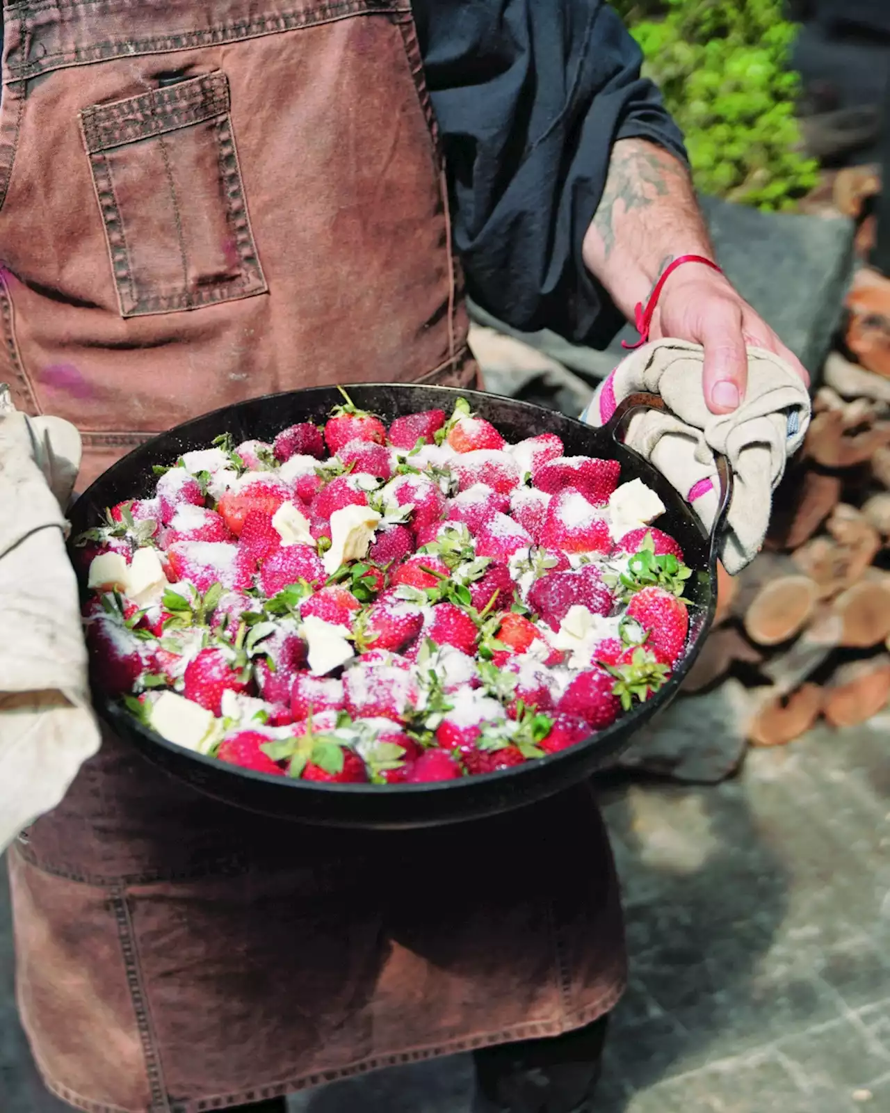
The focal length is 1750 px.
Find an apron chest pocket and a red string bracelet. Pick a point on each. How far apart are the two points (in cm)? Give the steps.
Apron chest pocket: at (172, 197), depth ~ 115.8 cm
Red string bracelet: at (654, 298), depth ~ 119.1 cm
Difference in the image plane ~ 32.9 cm
Depth difference = 119.1 - 115.8 = 3.3 cm
Straight-line distance = sqrt(difference in the image plane**2 + depth difference**2) = sqrt(32.9**2 + 3.3**2) = 33.1 cm
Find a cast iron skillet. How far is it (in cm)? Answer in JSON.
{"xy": [439, 793], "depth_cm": 88.2}
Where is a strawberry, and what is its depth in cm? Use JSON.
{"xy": [580, 476], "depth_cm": 107.8}
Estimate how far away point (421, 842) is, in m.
1.127
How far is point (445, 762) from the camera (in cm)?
91.4
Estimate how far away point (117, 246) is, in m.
1.156
